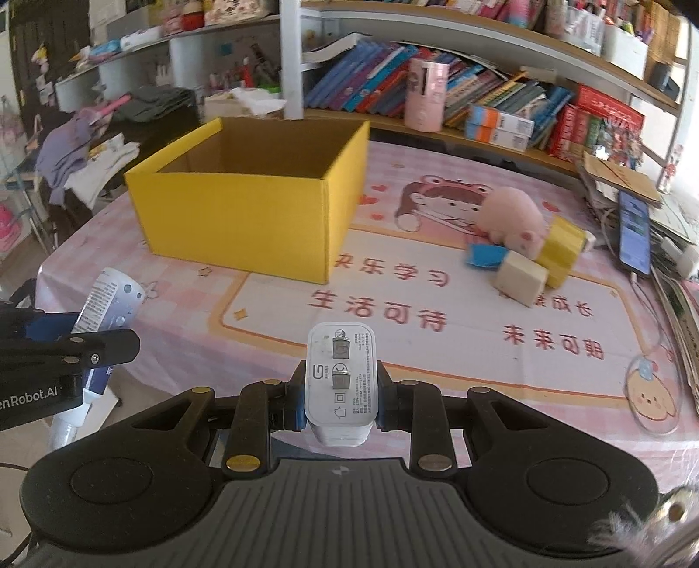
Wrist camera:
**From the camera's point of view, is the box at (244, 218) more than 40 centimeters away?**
no

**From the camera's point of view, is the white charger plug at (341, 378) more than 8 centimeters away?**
yes

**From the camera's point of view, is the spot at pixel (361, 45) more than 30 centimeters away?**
yes

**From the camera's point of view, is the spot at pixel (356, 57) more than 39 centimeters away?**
yes

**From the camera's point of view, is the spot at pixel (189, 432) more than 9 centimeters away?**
no

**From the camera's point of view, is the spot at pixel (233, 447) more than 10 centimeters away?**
no

